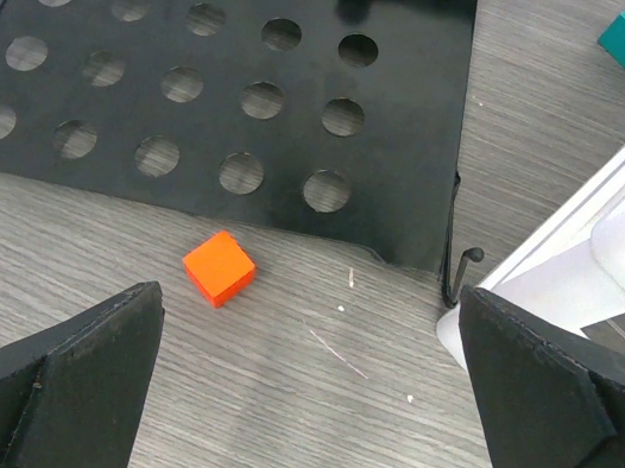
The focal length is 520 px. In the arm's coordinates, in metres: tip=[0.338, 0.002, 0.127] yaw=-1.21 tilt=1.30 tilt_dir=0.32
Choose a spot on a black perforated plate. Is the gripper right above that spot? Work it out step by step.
Black perforated plate: pixel (172, 76)
Going straight down, the gripper lands at: (280, 369)
Gap right in the image ≈ -0.069 m
Gap up in the image ≈ 0.165 m
Image right, in the arm's axes = (cos(yaw), sin(yaw)) = (cos(-1.21), sin(-1.21)) = (0.353, -0.936)
Image up, in the arm's axes = (-sin(yaw), cos(yaw)) = (0.936, 0.353)
Move = gap right · image right + gap up · image up = -0.069 · (0.353, -0.936) + 0.165 · (0.936, 0.353) = (0.130, 0.123) m
New position = tip + move = (0.338, 0.002) + (0.130, 0.123) = (0.468, 0.125) m
Length of the move = √(0.130² + 0.123²) = 0.179 m
Lined up (within 0.02 m)? 0.179 ≥ 0.02, so no
